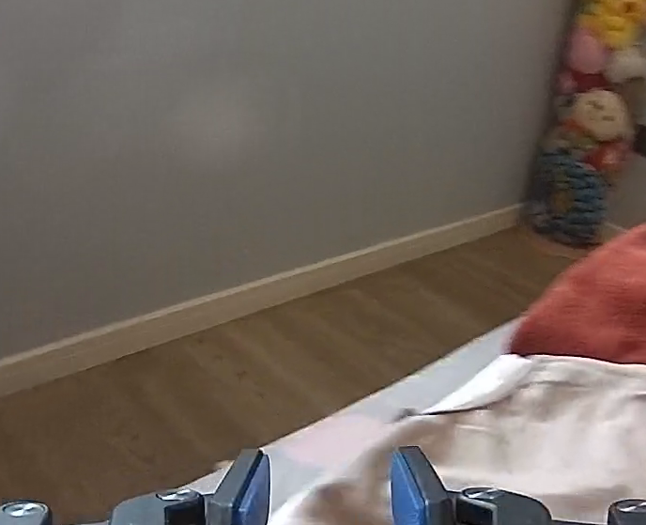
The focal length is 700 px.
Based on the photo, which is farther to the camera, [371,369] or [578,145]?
[578,145]

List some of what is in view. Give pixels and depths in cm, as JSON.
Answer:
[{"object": "soft beige cotton garment", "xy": [596, 470], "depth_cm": 24.7}]

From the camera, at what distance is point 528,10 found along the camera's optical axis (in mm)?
1721

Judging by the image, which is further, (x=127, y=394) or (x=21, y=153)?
(x=127, y=394)

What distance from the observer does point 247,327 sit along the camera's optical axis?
1455 mm

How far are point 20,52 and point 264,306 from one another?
78.9 centimetres

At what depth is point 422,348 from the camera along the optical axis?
1.478 meters

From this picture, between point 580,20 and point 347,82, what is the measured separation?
33.45 inches

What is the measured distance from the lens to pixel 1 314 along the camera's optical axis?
3.507 ft

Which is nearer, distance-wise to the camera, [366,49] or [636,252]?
[636,252]

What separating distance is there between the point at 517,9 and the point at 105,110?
1135 millimetres

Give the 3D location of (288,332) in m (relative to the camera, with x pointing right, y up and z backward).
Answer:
(-0.071, -0.146, -1.456)

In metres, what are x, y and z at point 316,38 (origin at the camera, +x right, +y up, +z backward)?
(-0.012, 0.428, -1.293)

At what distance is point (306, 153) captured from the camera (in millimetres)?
1403

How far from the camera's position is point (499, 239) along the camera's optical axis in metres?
2.022

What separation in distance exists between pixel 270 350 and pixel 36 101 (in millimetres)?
679

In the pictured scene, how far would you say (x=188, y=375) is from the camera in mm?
1290

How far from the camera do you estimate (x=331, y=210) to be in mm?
1535
